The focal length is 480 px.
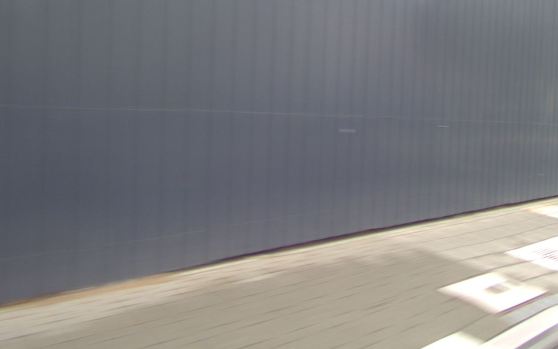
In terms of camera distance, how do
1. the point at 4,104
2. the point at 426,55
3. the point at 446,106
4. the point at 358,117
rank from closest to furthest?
the point at 4,104 < the point at 358,117 < the point at 426,55 < the point at 446,106

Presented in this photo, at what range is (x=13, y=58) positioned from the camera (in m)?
3.18

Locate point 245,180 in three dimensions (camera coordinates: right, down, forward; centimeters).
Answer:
(-29, 4, 436)

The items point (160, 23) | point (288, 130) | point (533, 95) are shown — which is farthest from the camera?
point (533, 95)

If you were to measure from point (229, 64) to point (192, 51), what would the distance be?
13.1 inches

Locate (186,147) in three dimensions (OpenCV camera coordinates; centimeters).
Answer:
(-73, -21, 394)

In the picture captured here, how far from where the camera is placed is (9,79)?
318 centimetres

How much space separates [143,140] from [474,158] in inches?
182

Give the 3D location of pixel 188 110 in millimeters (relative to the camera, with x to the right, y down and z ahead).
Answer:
(-726, -505, 3958)

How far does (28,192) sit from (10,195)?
11 centimetres

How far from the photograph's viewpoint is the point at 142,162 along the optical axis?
12.4 ft

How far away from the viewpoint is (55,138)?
3.45 metres

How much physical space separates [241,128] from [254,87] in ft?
1.22

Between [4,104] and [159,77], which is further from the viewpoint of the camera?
[159,77]

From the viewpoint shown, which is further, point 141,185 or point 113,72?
point 141,185

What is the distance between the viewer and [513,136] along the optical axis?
7.08 metres

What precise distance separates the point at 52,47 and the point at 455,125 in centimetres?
478

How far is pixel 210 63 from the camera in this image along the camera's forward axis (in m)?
3.99

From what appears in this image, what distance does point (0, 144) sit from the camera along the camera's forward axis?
10.5ft

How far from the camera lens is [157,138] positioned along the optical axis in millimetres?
3835

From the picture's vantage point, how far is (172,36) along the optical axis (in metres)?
3.75

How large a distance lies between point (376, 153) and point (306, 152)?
3.27 feet
